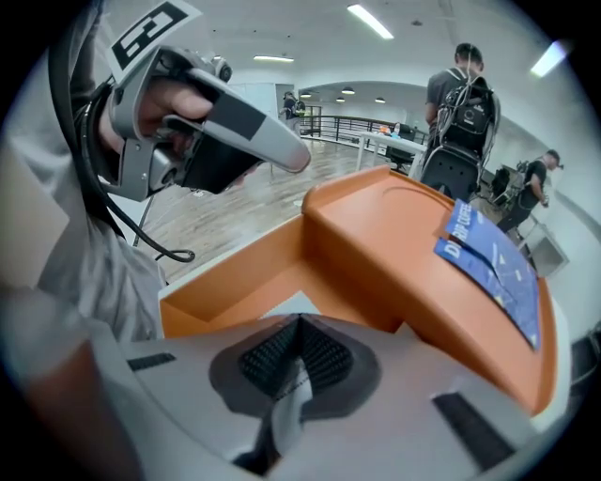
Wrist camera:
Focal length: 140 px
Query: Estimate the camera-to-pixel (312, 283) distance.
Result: 0.121 m
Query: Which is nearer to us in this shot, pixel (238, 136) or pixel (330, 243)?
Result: pixel (238, 136)
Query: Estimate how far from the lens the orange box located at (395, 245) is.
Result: 0.079 m
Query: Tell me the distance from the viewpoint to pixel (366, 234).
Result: 0.086 m
